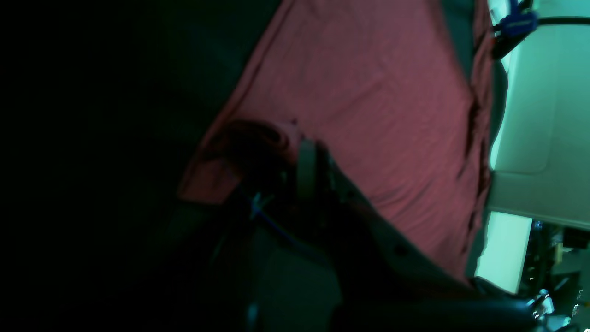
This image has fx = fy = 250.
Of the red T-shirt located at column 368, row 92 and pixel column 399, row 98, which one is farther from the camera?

Pixel column 399, row 98

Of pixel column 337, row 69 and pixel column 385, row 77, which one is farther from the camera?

Pixel column 385, row 77

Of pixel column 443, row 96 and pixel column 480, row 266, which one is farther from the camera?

Pixel column 480, row 266

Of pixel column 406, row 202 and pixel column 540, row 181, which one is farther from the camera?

Pixel column 540, row 181

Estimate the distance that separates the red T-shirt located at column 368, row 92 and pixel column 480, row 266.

71.5 centimetres

